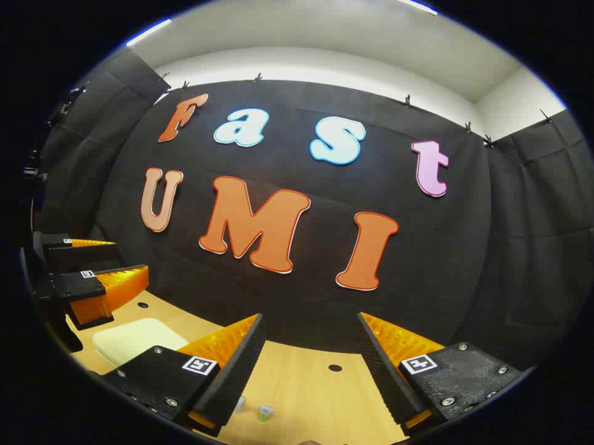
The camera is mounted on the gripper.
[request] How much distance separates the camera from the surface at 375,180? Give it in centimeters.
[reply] Roughly 60.0 centimeters from the viewpoint.
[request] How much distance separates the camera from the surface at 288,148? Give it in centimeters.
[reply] Roughly 63.5 centimeters from the viewpoint.
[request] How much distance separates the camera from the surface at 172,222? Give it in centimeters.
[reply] Roughly 66.7 centimeters from the viewpoint.
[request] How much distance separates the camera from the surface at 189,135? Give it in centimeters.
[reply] Roughly 69.0 centimeters from the viewpoint.
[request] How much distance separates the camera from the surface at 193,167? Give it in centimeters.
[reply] Roughly 67.0 centimeters from the viewpoint.
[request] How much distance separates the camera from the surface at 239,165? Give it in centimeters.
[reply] Roughly 64.7 centimeters from the viewpoint.
